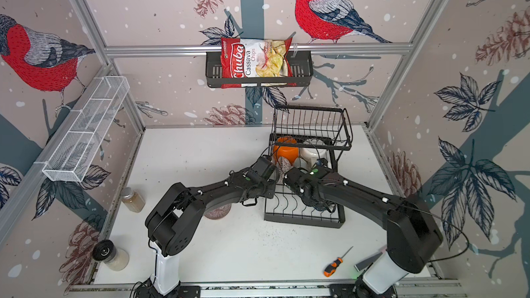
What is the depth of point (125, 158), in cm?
115.5
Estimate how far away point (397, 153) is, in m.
1.06
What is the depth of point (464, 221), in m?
0.75
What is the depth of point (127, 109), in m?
1.16
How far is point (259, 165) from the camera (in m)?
0.74
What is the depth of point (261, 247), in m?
0.85
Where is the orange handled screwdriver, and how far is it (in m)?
(331, 269), 0.790 m
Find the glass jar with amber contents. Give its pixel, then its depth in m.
(132, 199), 0.882 m
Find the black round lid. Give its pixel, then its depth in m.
(104, 246), 0.742 m
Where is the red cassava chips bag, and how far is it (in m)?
(239, 57), 0.882 m
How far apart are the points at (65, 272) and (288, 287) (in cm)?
70.7
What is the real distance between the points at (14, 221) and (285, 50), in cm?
90.5
